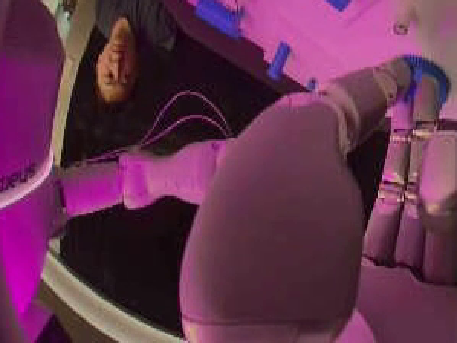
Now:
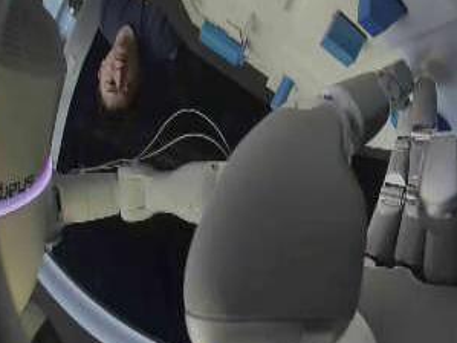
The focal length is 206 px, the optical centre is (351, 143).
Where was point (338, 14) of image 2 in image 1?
out of view
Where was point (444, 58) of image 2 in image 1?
[436, 1]
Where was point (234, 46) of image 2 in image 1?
[230, 17]
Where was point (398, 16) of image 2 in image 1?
out of view
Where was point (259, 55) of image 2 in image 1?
[254, 26]
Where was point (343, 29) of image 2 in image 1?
out of view
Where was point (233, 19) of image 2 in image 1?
out of view
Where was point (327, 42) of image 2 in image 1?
out of view
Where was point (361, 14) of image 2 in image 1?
out of view
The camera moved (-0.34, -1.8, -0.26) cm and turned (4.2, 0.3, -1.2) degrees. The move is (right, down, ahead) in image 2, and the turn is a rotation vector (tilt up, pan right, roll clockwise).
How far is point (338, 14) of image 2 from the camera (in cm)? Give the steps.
In image 1: out of view, so can't triangulate
Depth ≈ 10.8 cm
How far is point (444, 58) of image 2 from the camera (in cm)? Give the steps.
In image 1: (436, 1)
Lens distortion: too large to triangulate
Depth ≈ 10.7 cm
